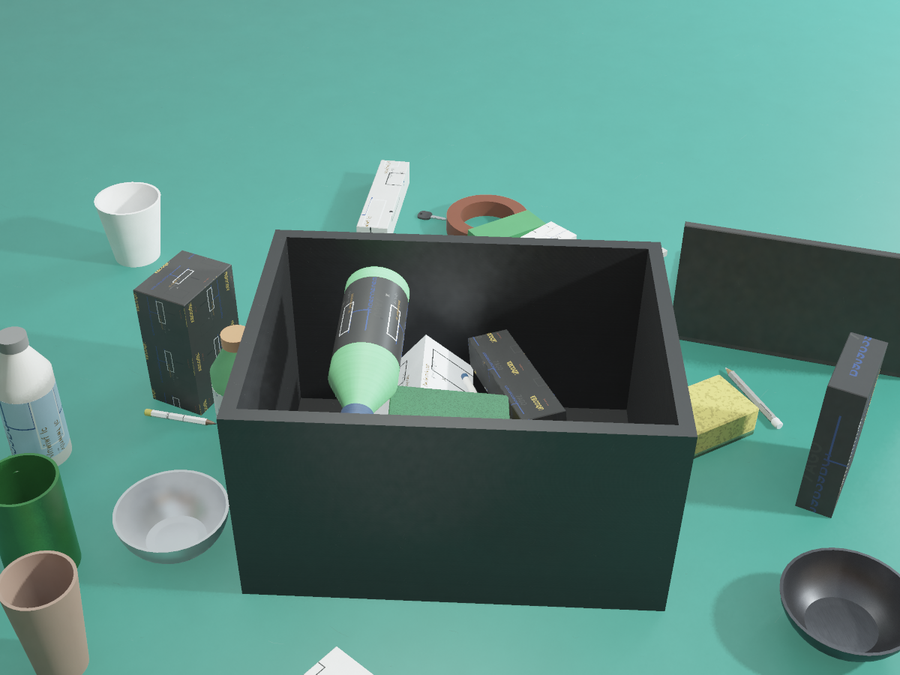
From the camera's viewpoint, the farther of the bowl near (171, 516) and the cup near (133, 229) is the cup.
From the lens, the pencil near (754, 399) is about 1.32 m away.
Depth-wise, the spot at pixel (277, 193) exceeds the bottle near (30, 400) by 0.53 m.
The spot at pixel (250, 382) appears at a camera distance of 1.03 m.
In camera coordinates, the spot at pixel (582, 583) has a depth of 1.06 m.
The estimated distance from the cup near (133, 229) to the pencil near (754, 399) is 0.81 m.
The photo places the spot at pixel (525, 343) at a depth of 1.26 m.
